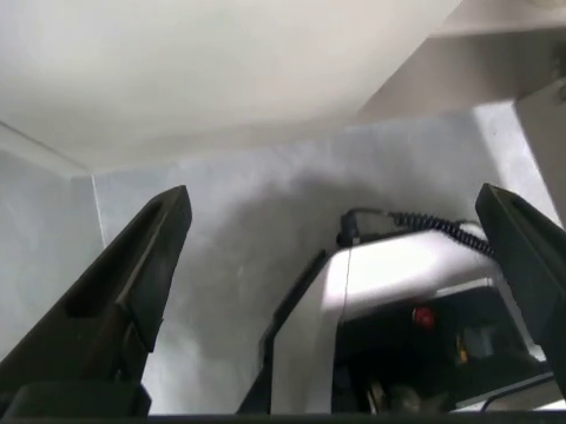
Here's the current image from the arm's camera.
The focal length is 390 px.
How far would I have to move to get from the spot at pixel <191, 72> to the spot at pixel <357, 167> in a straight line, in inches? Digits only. 20.6
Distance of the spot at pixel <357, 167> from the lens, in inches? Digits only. 30.9
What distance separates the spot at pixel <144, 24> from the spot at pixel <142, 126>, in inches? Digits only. 7.8
